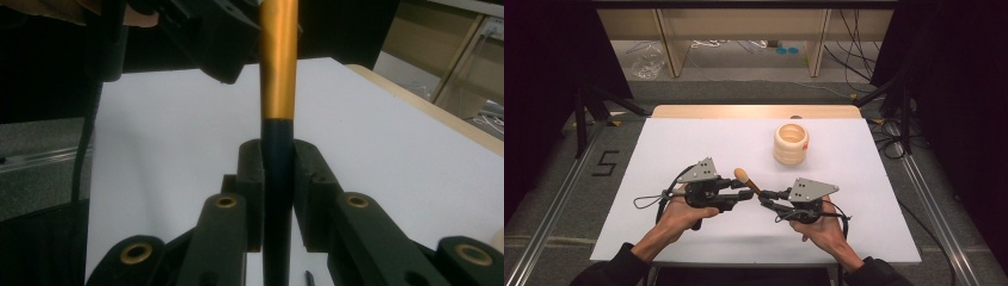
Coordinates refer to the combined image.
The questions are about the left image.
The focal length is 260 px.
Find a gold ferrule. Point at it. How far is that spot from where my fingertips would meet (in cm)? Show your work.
Where the fingertips would meet: at (271, 158), depth: about 11.2 cm
Gold ferrule: at (277, 66), depth: about 8.7 cm
Ahead = object depth - fingertip depth = 8.7 - 11.2 = -2.5 cm
Right of the fingertips: about 0.0 cm
Down from the fingertips: about -3.2 cm
Straight-line distance = sqrt(ahead^2 + right^2 + down^2) = sqrt((-2.5)^2 + 0.0^2 + (-3.2)^2) = 4.1 cm
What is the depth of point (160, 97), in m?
0.395
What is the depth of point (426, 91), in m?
1.856
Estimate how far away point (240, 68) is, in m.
0.092
